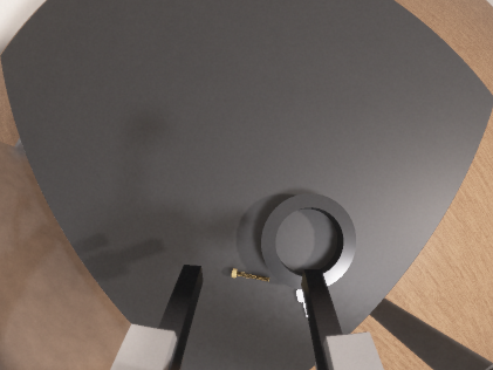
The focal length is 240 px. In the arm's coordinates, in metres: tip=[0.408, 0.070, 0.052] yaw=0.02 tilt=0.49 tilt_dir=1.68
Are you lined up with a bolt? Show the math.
Bolt: at (247, 275)
Spot straight below the gripper: (258, 253)
Offset right in the picture ≈ -0.012 m
Offset up in the picture ≈ -0.026 m
Picture right, in the arm's axes = (cos(yaw), sin(yaw)) = (cos(0.02), sin(0.02)) = (1.000, 0.020)
Picture up, in the arm's axes = (-sin(yaw), cos(yaw)) = (-0.020, 1.000)
Move = offset right × picture right + offset up × picture up = -0.012 × (1.000, 0.020) + (-0.026) × (-0.020, 1.000) = (-0.011, -0.026) m
Target = tip + move = (0.408, 0.070) + (-0.011, -0.026) = (0.397, 0.044) m
Length of the move = √((-0.011)² + (-0.026)²) = 0.028 m
Lined up (within 0.02 m)? 0.028 ≥ 0.02, so no
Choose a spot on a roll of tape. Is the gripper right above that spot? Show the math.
Roll of tape: at (341, 230)
Spot straight below the gripper: (258, 253)
Offset right in the picture ≈ 0.092 m
Offset up in the picture ≈ 0.029 m
Picture right, in the arm's axes = (cos(yaw), sin(yaw)) = (cos(0.02), sin(0.02)) = (1.000, 0.020)
Picture up, in the arm's axes = (-sin(yaw), cos(yaw)) = (-0.020, 1.000)
Move = offset right × picture right + offset up × picture up = 0.092 × (1.000, 0.020) + 0.029 × (-0.020, 1.000) = (0.091, 0.031) m
Target = tip + move = (0.408, 0.070) + (0.091, 0.031) = (0.499, 0.101) m
Length of the move = √(0.091² + 0.031²) = 0.096 m
Lined up (within 0.02 m)? 0.096 ≥ 0.02, so no
